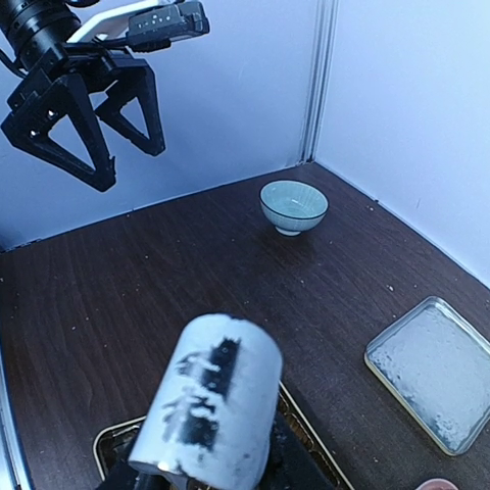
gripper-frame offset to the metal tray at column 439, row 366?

Right 294 mm, down 204 mm and forward 203 mm

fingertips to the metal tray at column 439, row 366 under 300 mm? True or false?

False

